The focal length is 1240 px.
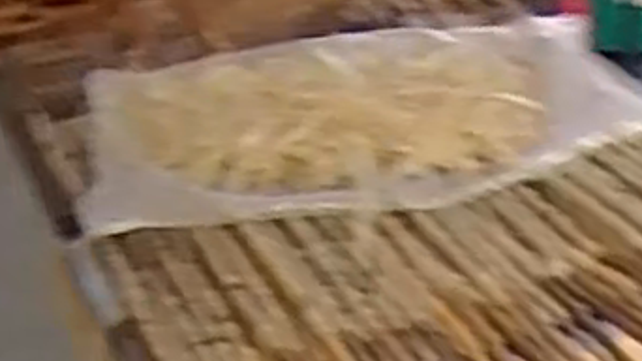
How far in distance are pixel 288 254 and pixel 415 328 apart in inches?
9.59

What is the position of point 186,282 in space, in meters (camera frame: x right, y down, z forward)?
(-0.166, 0.126, 1.541)

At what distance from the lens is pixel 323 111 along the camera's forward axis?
1731 millimetres

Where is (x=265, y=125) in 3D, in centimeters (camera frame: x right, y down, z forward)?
(-7.7, -7.7, 172.7)

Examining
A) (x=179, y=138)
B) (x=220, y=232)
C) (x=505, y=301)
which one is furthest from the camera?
(x=179, y=138)

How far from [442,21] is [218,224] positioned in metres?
0.658

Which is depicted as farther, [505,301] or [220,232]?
[220,232]

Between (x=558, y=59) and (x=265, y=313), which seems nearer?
(x=265, y=313)

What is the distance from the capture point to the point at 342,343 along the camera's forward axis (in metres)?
1.358

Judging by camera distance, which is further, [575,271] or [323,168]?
[323,168]

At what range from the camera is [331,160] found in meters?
1.648

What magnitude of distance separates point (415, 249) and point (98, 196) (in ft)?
1.493

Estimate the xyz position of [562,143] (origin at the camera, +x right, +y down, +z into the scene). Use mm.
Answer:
(314, -47, 1600)

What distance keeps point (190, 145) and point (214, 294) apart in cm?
36.0

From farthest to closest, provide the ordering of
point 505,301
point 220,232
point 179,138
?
point 179,138
point 220,232
point 505,301

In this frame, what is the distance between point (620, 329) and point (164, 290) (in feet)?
1.797

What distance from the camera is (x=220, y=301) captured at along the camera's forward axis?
1.441 m

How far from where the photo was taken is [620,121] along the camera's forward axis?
159.3 centimetres

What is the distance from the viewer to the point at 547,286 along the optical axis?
1404 millimetres

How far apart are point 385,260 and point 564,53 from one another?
51.5cm

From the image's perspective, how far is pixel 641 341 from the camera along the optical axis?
4.347ft

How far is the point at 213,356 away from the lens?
137.1 centimetres

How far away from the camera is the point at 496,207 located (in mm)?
1580
